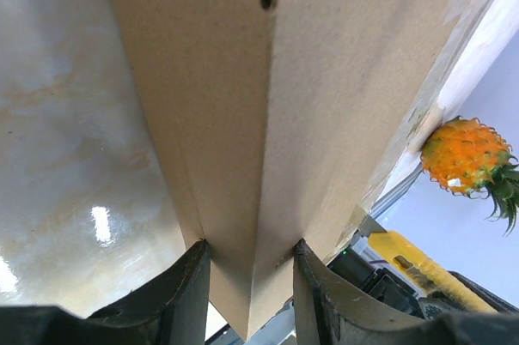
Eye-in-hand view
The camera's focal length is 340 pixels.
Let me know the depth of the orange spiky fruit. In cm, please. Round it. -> 46
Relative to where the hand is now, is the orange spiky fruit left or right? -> right
